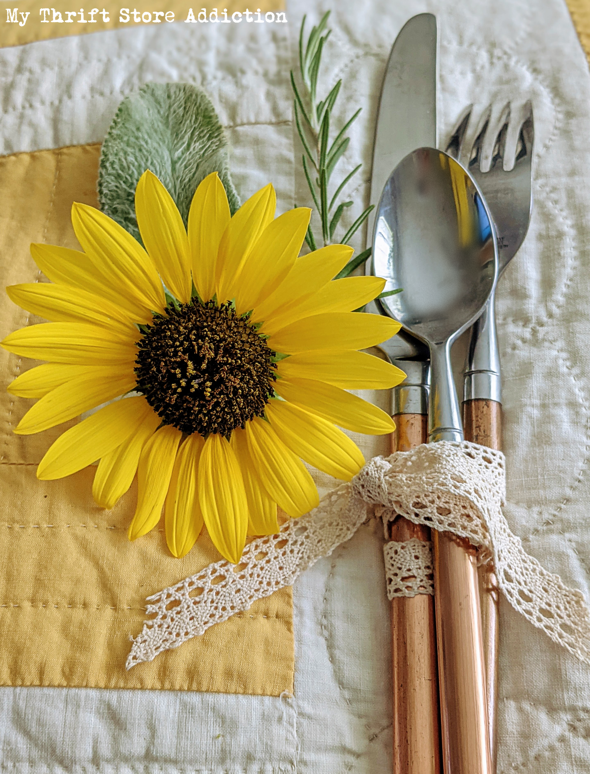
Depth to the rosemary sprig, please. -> ~10.5 inches.
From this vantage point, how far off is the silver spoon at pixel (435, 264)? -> ~9.5 inches.
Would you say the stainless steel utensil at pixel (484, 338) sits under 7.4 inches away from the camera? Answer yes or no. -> No.
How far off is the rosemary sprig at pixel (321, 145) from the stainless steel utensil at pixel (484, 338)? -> ~3.3 inches.
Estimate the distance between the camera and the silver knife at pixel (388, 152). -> ~10.6 inches.
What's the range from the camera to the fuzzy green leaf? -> ~10.1 inches.
